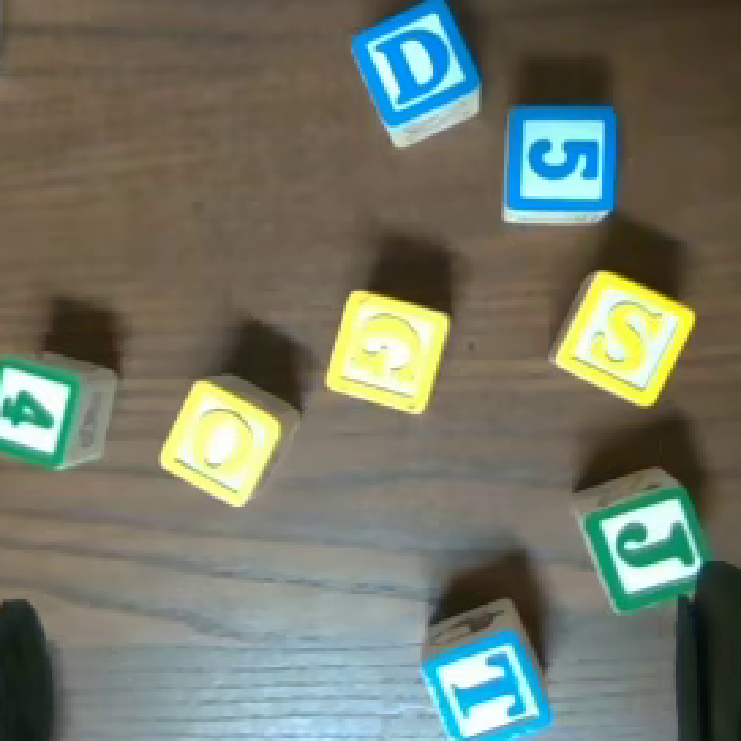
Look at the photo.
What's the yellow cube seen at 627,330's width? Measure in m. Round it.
Approximately 0.03 m.
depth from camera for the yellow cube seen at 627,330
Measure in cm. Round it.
It's about 25 cm away.
